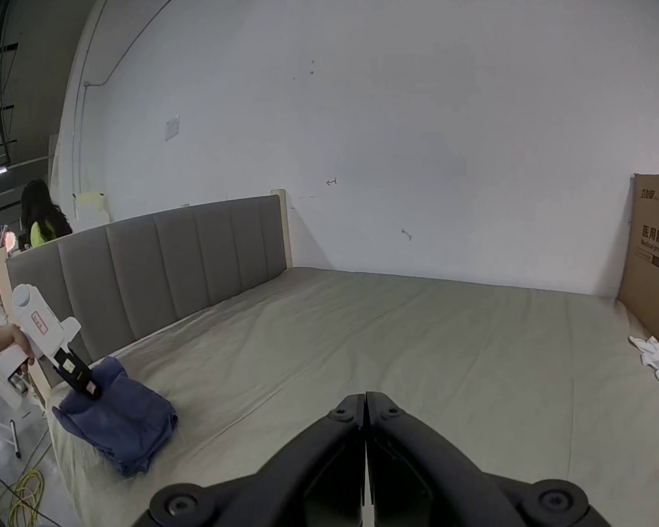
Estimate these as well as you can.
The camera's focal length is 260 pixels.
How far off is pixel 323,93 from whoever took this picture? 1.034 meters
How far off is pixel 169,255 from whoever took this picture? 0.762 meters
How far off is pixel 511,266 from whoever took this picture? 0.824 meters
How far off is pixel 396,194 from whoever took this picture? 0.996 meters
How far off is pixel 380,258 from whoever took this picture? 1.100 meters
